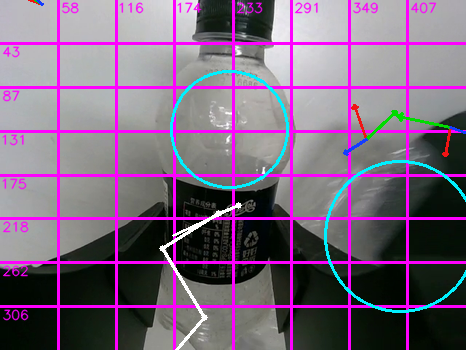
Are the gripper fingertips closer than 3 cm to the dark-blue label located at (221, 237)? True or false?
false

